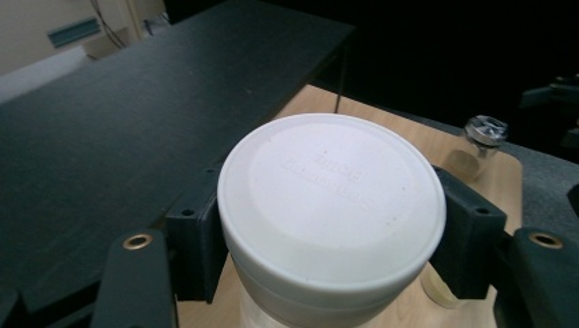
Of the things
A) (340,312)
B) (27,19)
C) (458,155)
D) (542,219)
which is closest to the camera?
(340,312)

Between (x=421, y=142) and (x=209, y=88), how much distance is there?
503mm

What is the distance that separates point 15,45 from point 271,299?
167.0cm

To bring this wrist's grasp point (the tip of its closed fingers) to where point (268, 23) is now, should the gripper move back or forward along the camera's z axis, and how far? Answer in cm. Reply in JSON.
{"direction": "forward", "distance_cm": 34.0}

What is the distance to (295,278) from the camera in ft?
0.201

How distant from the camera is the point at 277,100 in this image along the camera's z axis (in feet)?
1.020

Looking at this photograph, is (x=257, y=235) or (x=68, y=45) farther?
(x=68, y=45)

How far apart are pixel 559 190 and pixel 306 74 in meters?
1.751

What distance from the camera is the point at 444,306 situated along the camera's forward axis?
1.354 feet

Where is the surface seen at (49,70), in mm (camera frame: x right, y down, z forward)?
(-1477, -581, 1814)

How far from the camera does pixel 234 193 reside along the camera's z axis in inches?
3.02

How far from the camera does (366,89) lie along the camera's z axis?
1112 mm

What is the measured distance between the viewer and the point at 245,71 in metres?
0.348

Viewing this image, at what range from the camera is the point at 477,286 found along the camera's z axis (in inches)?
2.98

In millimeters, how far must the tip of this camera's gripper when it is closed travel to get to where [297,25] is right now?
413

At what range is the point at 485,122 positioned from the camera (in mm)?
522

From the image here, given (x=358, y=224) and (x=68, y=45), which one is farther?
(x=68, y=45)

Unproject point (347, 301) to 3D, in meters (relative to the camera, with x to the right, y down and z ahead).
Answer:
(0.012, 0.029, 0.062)

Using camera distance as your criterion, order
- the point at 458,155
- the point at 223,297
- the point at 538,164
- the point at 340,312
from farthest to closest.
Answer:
the point at 538,164
the point at 458,155
the point at 223,297
the point at 340,312

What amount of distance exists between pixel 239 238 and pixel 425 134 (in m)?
0.687

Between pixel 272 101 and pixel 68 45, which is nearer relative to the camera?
pixel 272 101

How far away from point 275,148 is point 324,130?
0.017 metres

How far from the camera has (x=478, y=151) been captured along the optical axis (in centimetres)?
53.3

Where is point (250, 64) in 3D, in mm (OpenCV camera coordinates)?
(-48, -122, 361)

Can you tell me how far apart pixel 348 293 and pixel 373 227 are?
0.054ft

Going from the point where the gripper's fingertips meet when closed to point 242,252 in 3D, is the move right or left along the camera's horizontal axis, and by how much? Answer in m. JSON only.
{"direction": "left", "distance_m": 0.020}

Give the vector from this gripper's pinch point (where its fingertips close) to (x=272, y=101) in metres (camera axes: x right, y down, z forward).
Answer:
(-0.027, -0.073, 0.195)
